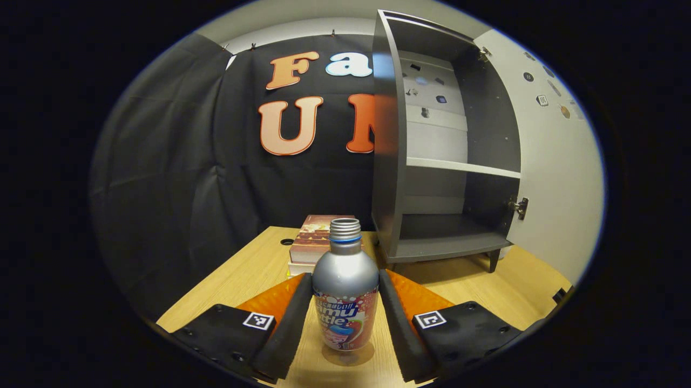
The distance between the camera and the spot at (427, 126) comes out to 51.3 cm.
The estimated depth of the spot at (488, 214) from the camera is 41.7 cm.
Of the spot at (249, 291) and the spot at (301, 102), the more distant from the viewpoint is the spot at (301, 102).
